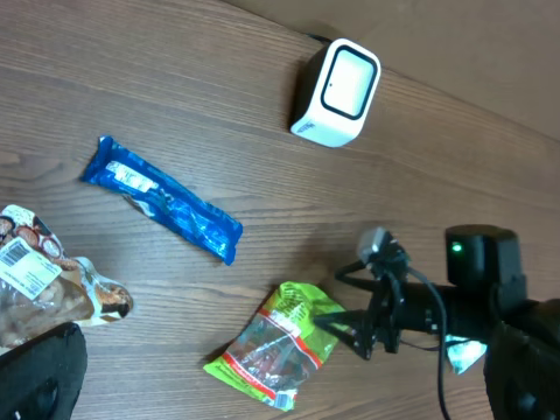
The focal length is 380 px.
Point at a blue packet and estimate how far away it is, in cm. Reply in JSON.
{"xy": [118, 170], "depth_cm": 40.1}
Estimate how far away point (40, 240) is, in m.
0.347
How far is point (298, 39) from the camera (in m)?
0.563
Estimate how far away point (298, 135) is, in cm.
55.0
